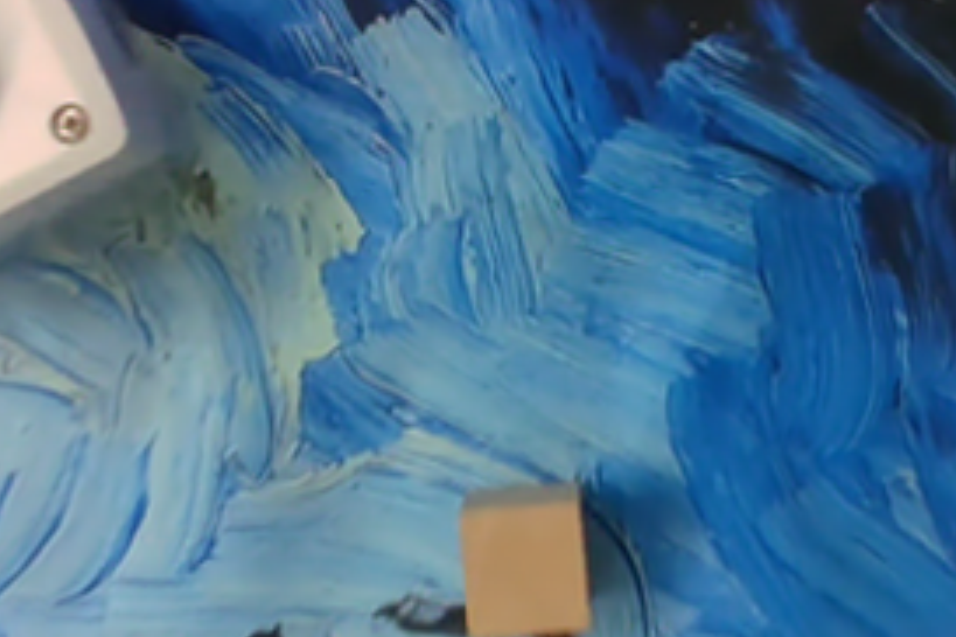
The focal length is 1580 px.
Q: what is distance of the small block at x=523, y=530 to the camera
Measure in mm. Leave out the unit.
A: 362
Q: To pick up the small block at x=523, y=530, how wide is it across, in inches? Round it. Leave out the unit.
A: 1
